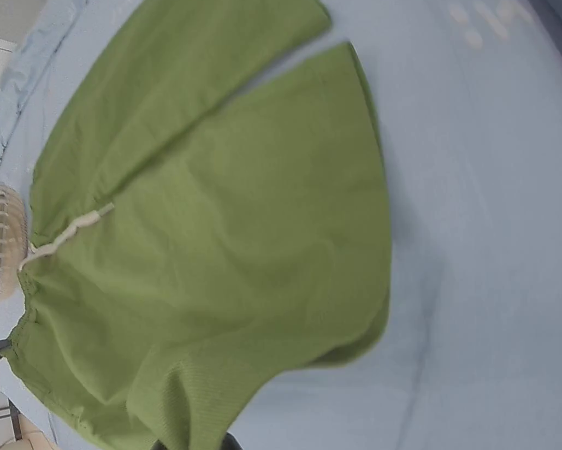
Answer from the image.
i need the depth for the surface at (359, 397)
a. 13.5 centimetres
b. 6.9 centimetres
a.
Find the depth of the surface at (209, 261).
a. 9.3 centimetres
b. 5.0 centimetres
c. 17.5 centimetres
c.
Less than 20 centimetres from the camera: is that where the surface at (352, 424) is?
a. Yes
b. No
a.
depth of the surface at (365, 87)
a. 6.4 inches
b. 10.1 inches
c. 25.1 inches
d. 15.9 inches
a.
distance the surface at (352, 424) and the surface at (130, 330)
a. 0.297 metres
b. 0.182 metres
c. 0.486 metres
b.
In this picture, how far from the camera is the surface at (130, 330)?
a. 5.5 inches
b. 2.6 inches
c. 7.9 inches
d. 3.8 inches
c.
